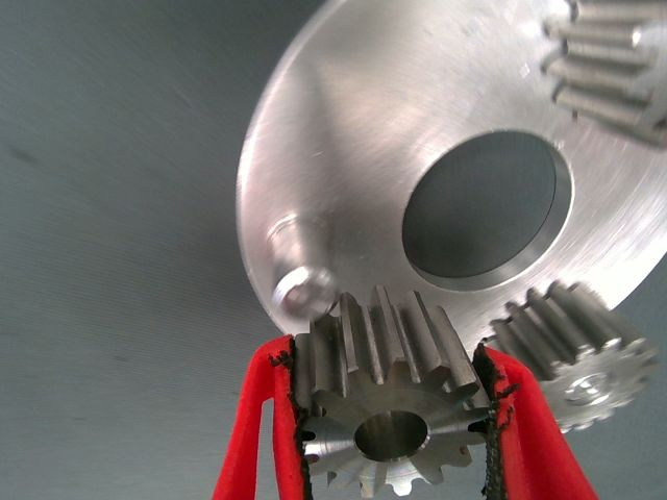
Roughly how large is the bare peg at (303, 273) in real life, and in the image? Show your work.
Real size ≈ 2.7 cm
Opposite edges: (301, 217), (306, 319)
Size in the image = sqrt((306 - 301)^2 + (319 - 217)^2) = 102 px
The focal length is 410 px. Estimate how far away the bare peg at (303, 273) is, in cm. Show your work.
Depth = focal length * real size / size in the image = 410 * 2.7 / 102 = 10.9 cm
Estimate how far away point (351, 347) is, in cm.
7.9
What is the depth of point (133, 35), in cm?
8.7
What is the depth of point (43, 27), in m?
0.084
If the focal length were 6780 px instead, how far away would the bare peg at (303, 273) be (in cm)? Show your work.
Depth = focal length * real size / size in the image = 6780 * 2.7 / 102 = 179.5 cm
